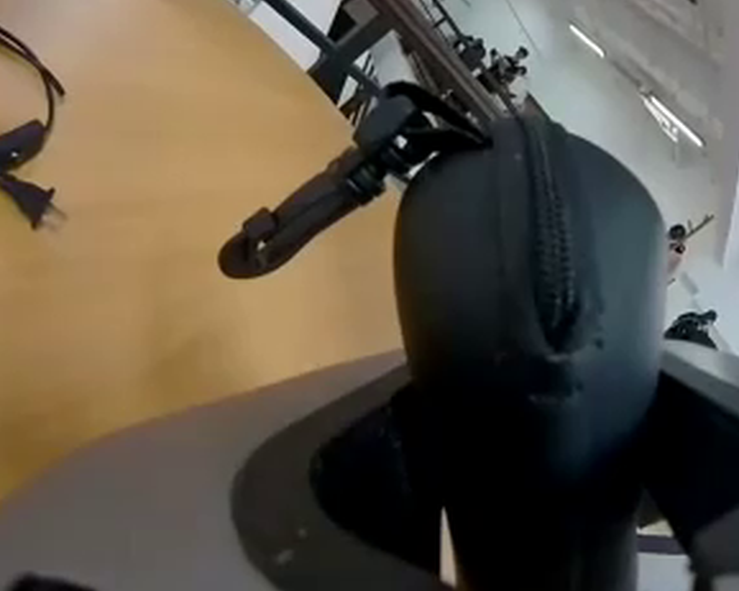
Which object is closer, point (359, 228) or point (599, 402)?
point (599, 402)

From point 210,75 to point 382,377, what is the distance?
572 millimetres

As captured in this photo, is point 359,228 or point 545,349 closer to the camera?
point 545,349

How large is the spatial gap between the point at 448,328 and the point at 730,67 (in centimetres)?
231.8

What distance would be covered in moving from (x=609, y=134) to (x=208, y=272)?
5881 mm

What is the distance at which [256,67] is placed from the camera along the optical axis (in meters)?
0.609

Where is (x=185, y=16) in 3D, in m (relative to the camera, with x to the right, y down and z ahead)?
(-0.313, -0.378, 0.504)

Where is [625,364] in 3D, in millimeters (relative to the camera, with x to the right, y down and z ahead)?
(42, 15, 60)

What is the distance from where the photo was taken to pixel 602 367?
0.060 meters

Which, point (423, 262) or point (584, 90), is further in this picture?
point (584, 90)

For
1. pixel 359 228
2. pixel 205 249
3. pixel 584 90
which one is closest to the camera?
pixel 205 249

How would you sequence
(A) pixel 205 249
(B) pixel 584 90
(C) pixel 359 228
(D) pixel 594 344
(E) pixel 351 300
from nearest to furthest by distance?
(D) pixel 594 344 → (A) pixel 205 249 → (E) pixel 351 300 → (C) pixel 359 228 → (B) pixel 584 90

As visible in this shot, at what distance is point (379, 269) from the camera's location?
0.608 metres

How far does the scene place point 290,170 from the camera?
56.4cm

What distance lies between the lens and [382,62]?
4575mm

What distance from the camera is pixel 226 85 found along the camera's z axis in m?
0.526

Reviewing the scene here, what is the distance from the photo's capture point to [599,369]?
60 millimetres

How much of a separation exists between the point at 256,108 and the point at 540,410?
2.003 feet

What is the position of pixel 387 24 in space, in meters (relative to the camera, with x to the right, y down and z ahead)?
(-0.002, -0.646, 0.813)

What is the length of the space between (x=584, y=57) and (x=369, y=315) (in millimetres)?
6021

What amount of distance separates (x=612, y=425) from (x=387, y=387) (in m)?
0.044

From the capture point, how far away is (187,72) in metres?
0.472

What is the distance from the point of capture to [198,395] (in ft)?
1.093
